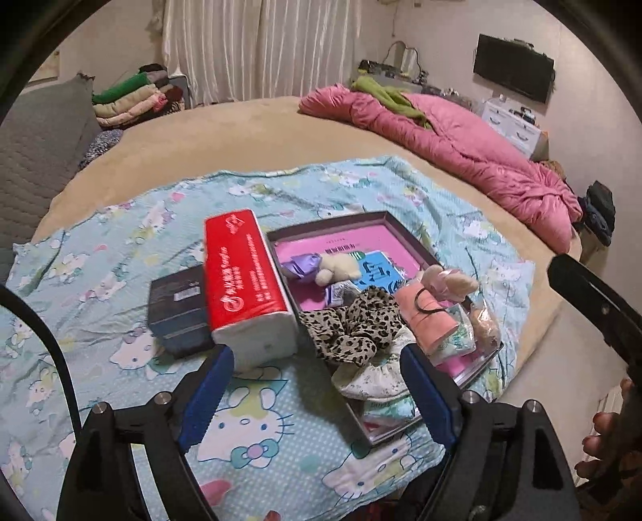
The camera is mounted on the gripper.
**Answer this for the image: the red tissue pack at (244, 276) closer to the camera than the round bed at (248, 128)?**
Yep.

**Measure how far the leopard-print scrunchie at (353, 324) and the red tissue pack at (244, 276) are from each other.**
~11.5 cm.

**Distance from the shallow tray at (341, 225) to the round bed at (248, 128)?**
~71.0 cm.

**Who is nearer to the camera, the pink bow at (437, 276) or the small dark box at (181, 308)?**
The small dark box.

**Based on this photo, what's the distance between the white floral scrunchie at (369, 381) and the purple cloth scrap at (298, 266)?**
~15.3 cm.

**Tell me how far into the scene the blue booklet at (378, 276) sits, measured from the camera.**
~34.7 cm.

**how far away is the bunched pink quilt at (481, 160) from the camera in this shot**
~59.4 cm.

